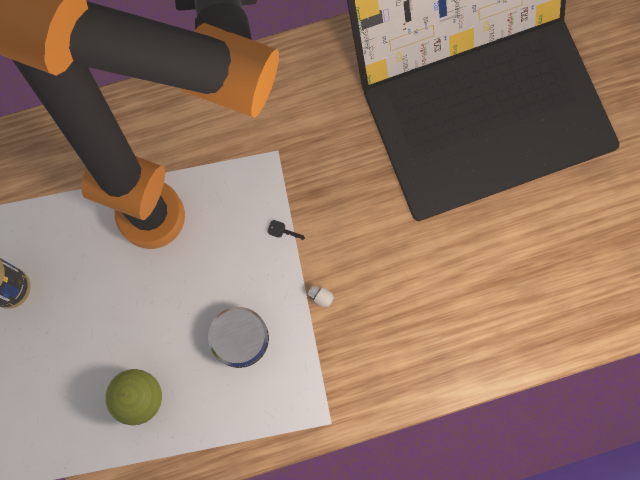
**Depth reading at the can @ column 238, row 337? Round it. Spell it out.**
One hundred thirty-nine centimetres.

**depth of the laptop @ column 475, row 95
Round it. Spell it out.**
One hundred forty-eight centimetres.

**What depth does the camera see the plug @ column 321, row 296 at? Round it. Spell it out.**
One hundred forty-one centimetres.

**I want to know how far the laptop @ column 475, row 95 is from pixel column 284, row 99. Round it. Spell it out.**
Twenty-nine centimetres.

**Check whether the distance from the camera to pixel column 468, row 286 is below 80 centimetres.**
No.

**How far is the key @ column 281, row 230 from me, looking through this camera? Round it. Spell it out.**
One hundred forty-five centimetres.

